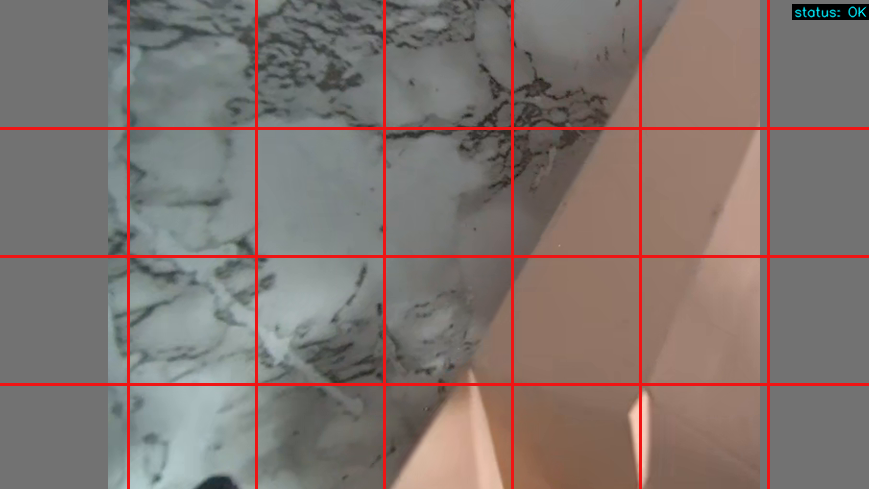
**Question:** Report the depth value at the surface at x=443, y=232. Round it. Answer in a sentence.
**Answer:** It's 0.16 m away.

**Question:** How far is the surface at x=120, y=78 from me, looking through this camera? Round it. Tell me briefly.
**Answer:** Estimated at 0.11 m.

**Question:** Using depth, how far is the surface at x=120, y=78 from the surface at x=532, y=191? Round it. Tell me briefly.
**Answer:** Around 0.10 m, point to point.

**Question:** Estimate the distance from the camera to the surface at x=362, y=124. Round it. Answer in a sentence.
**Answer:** It's roughly 0.14 m from the lens.

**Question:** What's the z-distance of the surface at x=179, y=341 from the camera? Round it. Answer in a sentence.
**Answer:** I'd say 0.12 m.

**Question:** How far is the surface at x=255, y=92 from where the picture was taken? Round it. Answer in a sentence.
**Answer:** It's 0.13 m away.

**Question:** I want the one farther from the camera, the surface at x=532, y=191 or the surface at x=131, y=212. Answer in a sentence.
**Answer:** The surface at x=532, y=191, it's more distant.

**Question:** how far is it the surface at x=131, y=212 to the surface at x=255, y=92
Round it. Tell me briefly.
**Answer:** Around 0.03 m, point to point.

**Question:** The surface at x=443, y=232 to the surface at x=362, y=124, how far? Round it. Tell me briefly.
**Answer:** About 0.03 m, straight-line.

